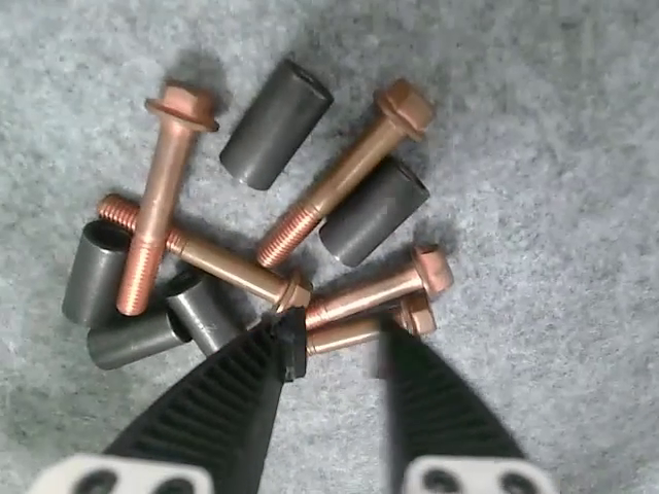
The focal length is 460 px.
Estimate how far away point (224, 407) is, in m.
0.09
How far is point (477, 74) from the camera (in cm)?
13.8
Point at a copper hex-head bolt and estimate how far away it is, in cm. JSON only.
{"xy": [406, 117], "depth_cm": 12.8}
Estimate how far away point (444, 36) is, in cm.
13.3
